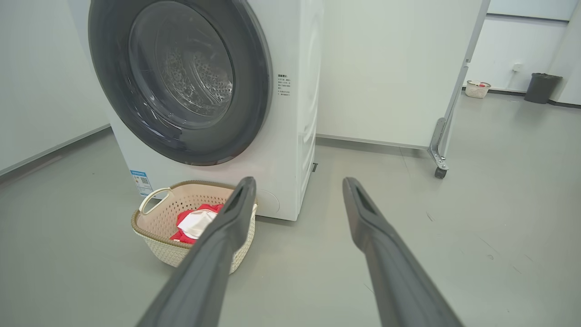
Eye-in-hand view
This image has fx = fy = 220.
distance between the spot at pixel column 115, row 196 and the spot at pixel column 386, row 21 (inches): 47
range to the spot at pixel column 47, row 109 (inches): 37
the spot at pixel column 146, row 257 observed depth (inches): 24
